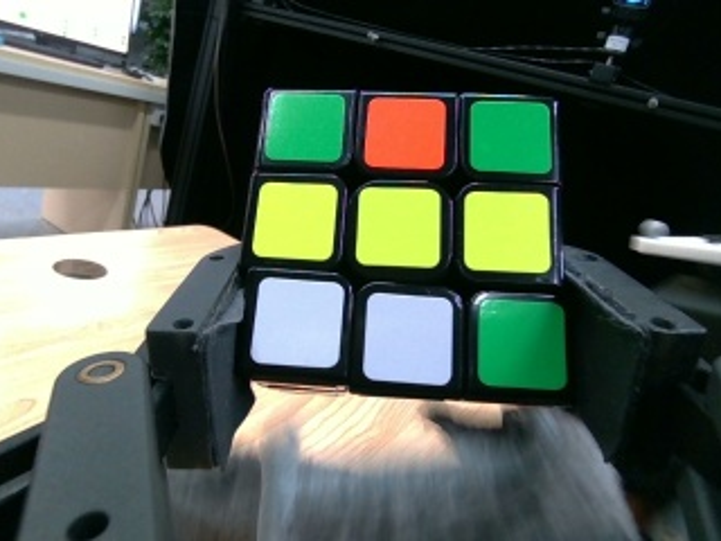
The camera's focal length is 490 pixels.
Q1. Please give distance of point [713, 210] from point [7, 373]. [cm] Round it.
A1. 119 cm.

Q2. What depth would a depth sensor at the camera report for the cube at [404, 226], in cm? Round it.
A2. 9 cm.

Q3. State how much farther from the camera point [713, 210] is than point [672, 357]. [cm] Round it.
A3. 94 cm.

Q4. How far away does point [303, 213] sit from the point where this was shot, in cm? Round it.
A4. 9 cm.

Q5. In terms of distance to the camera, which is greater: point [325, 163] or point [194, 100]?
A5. Point [194, 100].

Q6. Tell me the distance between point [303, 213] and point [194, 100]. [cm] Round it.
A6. 155 cm.

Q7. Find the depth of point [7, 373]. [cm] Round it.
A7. 31 cm.

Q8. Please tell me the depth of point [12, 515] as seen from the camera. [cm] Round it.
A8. 6 cm.

